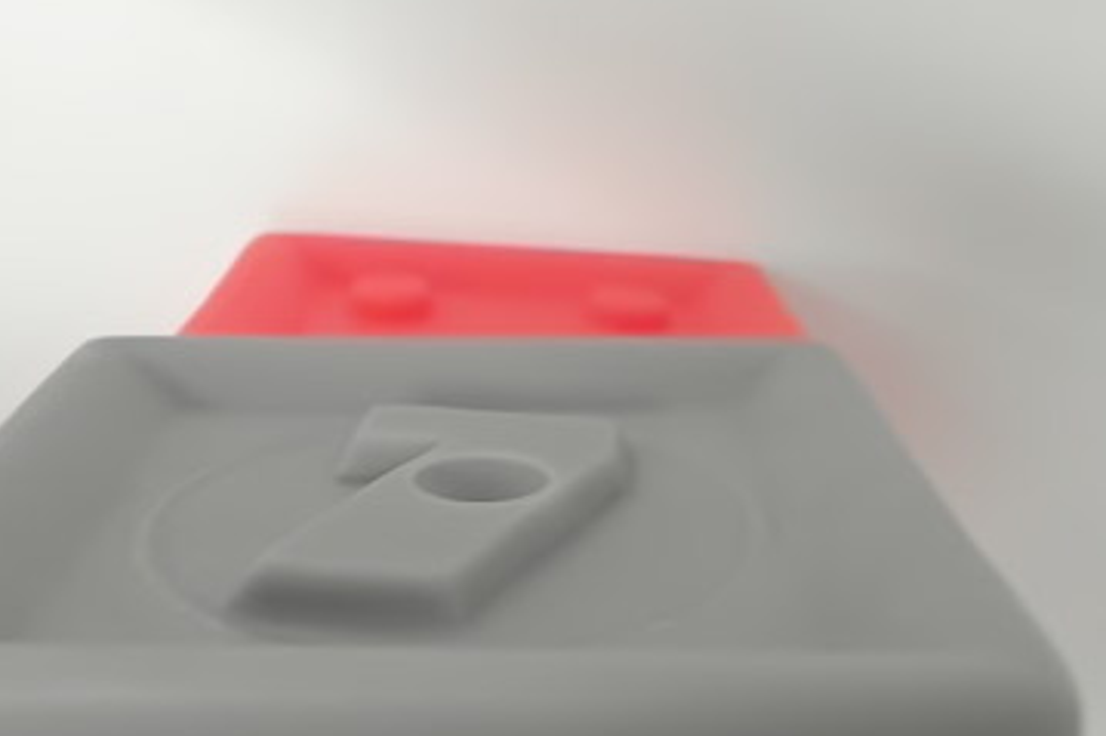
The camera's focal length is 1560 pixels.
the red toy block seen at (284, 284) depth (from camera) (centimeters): 14.4
